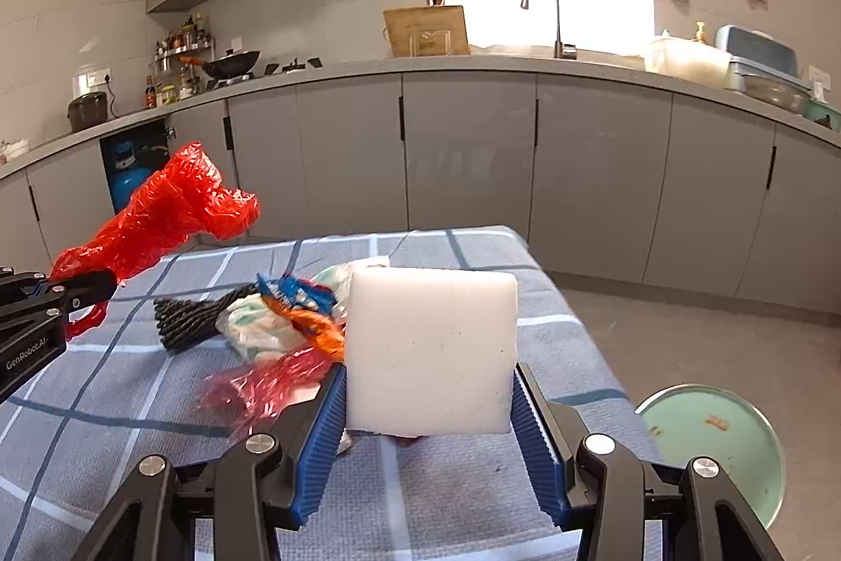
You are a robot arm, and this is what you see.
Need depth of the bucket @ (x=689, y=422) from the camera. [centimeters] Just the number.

37.3

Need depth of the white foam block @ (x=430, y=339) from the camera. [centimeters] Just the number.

11.7

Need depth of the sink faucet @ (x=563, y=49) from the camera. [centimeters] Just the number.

125.2

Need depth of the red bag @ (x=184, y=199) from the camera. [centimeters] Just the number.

15.6

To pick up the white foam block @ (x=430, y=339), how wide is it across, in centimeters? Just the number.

5.4

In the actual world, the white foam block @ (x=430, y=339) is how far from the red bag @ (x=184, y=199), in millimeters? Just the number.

138

